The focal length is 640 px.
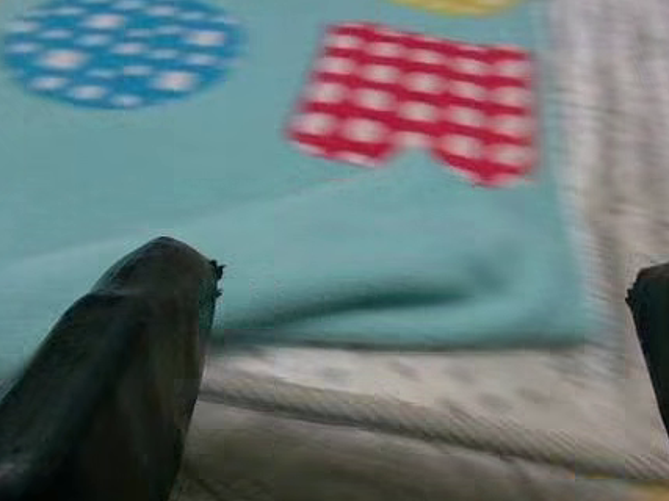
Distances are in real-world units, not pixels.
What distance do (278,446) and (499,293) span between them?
10.6 centimetres

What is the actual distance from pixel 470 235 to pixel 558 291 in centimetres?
4.4

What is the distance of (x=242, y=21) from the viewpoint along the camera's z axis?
15.97 inches

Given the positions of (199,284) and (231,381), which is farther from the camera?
(231,381)

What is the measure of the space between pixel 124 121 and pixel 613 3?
38.5cm

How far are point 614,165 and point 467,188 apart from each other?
100 millimetres

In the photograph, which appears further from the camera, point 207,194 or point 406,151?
point 406,151

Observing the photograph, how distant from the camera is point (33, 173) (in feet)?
0.961

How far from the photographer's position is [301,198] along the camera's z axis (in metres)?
0.293

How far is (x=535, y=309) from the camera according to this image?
0.256 metres

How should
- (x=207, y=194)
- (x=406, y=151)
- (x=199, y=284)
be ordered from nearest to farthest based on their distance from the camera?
(x=199, y=284) → (x=207, y=194) → (x=406, y=151)

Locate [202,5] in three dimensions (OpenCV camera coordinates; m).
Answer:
(-0.084, -0.157, 0.415)

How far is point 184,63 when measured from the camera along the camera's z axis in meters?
0.368

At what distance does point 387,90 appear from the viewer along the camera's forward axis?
14.56 inches

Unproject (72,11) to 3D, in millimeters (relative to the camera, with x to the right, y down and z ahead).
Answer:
(-156, -143, 393)

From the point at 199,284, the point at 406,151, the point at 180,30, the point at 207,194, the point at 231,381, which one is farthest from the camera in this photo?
the point at 180,30

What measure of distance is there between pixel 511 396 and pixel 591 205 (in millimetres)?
133

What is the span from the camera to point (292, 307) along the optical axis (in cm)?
23.9

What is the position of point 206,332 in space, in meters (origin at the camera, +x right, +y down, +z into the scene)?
(-0.020, 0.013, 0.101)

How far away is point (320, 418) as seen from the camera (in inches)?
8.88

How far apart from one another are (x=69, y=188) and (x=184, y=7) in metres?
0.179

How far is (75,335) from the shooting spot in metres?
0.069

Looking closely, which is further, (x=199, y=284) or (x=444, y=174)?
(x=444, y=174)
